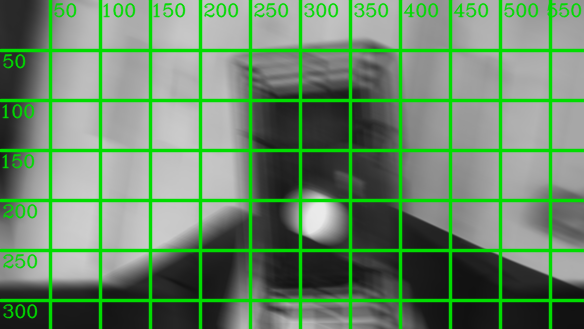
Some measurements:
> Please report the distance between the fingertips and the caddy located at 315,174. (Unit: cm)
13.5
